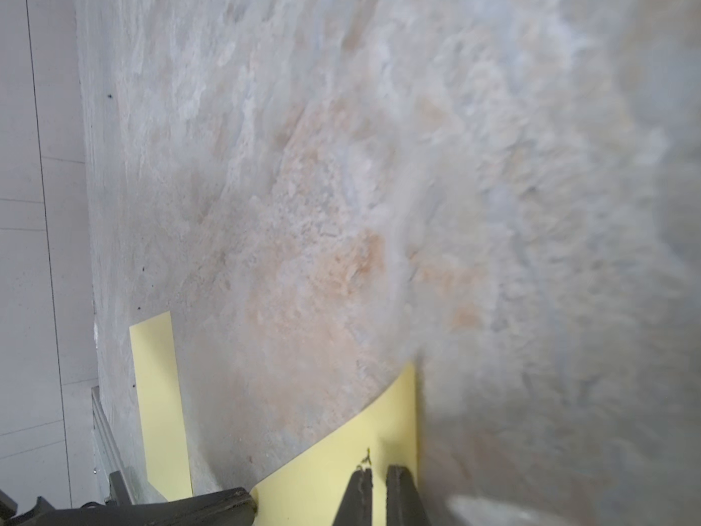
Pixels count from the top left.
| sideways and up-down fingertip shift to the paper at column 324, row 502 | left by 0.02 m / down by 0.04 m |
| TCP to the paper at column 324, row 502 along tool axis | 0.02 m |
